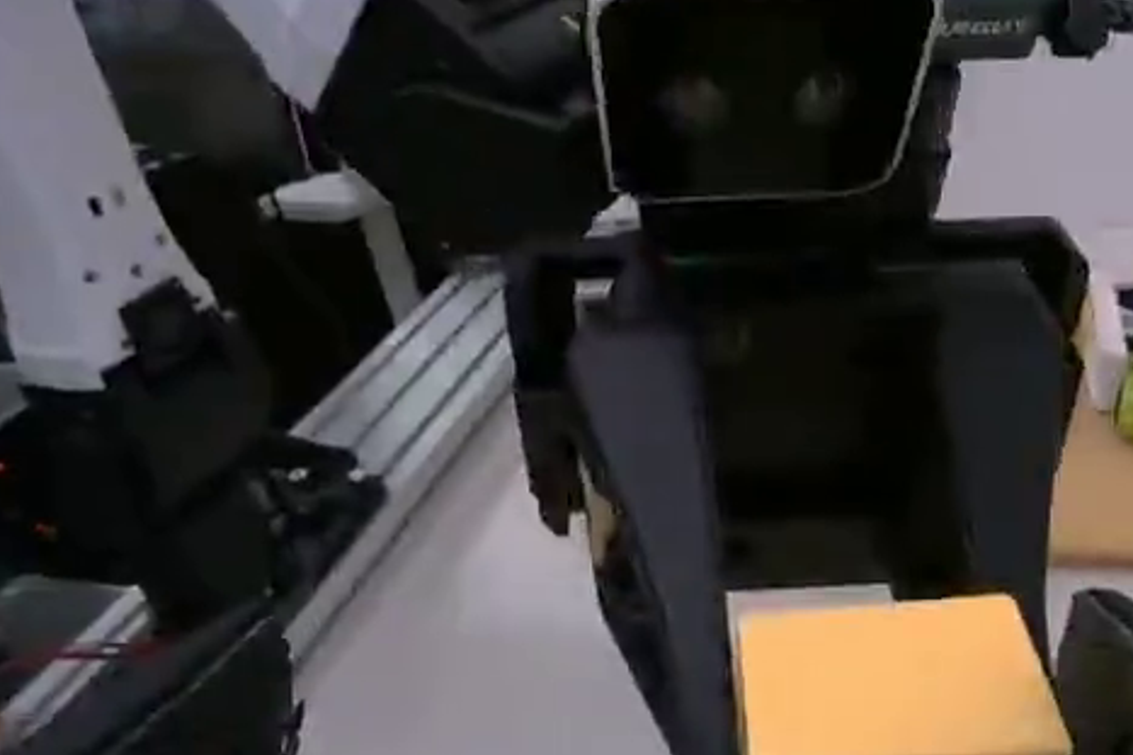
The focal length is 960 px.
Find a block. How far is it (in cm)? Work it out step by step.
Position in the image: (903, 727)
Endpoints: (746, 750), (1063, 729)
Span in pixels = √((1063 - 746)² + (750 - 729)²) = 318 px
Physical span ≈ 3.0 cm
Depth = focal length · physical span / span in pixels = 960 · 3.0 / 318 = 9.1 cm
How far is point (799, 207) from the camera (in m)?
0.166
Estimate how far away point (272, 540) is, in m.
0.485
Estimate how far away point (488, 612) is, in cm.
49.5
